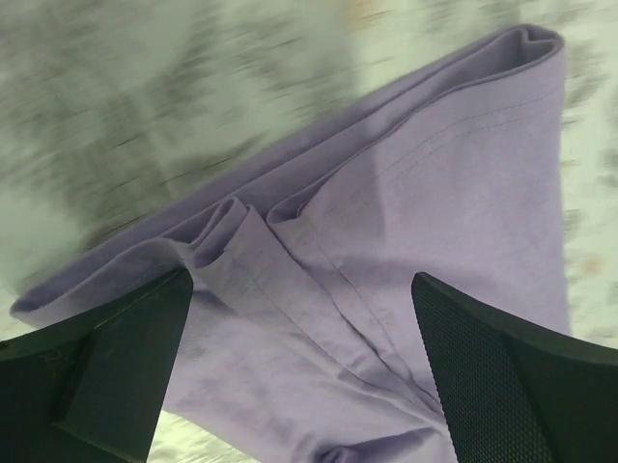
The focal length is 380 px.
Question: Tell me the distance from the camera to the spot at pixel (98, 27).
Answer: roughly 10.7 cm

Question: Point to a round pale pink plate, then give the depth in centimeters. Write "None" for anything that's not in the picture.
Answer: None

Question: Can you tell how far the spot at pixel (40, 108) is from the camera?
Answer: roughly 11.2 cm

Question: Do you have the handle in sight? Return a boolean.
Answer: false

